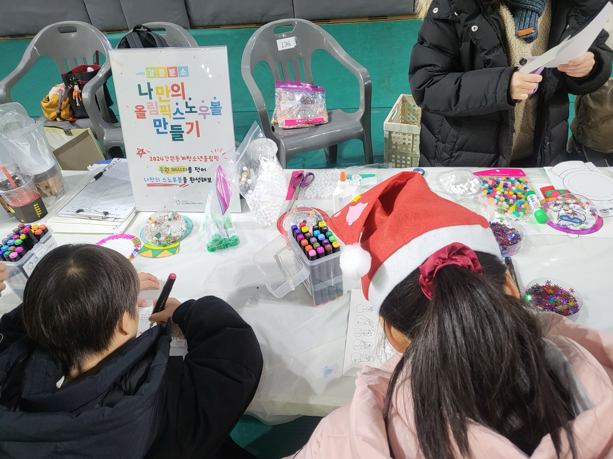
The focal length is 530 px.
The camera's distance to the surface at (216,322) comes out to 38.3 in.
The camera's distance to the ziplock bag of beads at (260,176) comes out to 49.4 in.
The camera's distance to the marker pen set at (319,259) comes out to 38.8 in.
The camera's distance to the surface at (273,338) comes out to 40.0 in.
The camera's distance to the surface at (3,254) comes out to 41.3 in.
The camera's distance to the santa hat at (402,232) comes out to 29.4 in.
Comparing the clipboard with paper at (104,196) and the surface at (482,347), the smaller distance from the camera belongs to the surface at (482,347).
Taking depth into account, the santa hat at (402,232) and the marker pen set at (319,259) are 10.5 in apart.
